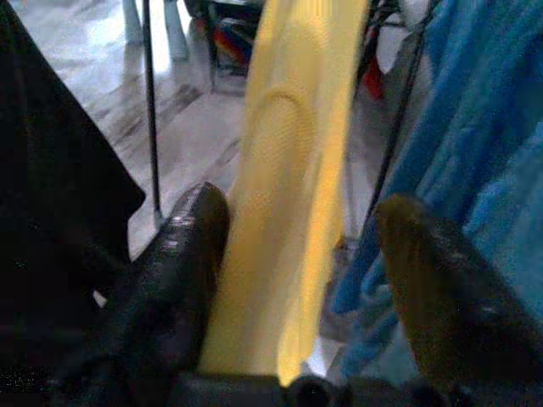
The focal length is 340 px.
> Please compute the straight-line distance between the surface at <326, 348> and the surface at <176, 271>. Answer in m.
Approx. 0.785 m
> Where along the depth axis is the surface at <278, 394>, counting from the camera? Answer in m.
Approx. 0.055 m
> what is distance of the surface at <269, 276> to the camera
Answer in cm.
Approx. 7.9 cm
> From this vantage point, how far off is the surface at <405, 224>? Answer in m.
Approx. 0.085 m
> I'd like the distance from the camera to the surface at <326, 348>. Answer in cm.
Approx. 76.1 cm
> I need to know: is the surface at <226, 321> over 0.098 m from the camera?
No
